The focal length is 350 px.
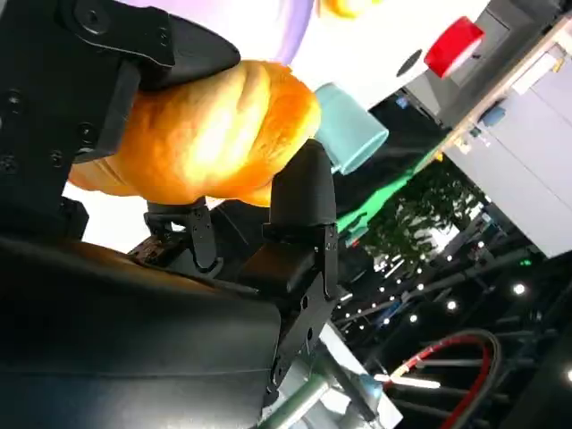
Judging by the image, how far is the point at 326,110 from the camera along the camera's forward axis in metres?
0.421

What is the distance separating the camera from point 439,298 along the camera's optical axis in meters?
5.289

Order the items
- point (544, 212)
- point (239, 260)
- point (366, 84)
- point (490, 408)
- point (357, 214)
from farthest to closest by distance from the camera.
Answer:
point (490, 408) > point (544, 212) > point (357, 214) > point (239, 260) > point (366, 84)

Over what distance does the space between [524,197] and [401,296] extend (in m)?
3.610

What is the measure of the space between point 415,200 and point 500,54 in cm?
236.3

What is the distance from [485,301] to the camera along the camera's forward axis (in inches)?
196.66

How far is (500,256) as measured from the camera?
484.8cm

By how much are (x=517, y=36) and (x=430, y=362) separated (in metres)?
4.880

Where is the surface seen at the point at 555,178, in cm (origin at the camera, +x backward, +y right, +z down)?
(-197.5, 153.5, -22.6)

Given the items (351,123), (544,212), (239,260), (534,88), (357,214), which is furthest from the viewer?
(544,212)

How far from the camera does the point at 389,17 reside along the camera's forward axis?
1.305ft

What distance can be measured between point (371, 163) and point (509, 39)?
127.9 centimetres

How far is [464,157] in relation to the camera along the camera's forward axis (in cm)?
228.2

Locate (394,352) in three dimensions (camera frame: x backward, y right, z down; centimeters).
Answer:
(-558.5, 173.5, 216.3)

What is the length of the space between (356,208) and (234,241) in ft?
1.072

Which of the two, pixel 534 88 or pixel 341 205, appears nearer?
pixel 341 205

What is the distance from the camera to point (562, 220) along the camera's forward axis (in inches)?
83.20

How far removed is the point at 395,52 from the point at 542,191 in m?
2.099

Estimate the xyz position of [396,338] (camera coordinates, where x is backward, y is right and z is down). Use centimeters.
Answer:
(-558.9, 176.3, 193.3)

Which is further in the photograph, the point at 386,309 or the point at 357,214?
the point at 386,309

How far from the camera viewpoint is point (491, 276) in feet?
16.209

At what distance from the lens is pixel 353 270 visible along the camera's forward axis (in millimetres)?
3433

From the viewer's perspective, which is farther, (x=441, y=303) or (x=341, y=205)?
(x=441, y=303)
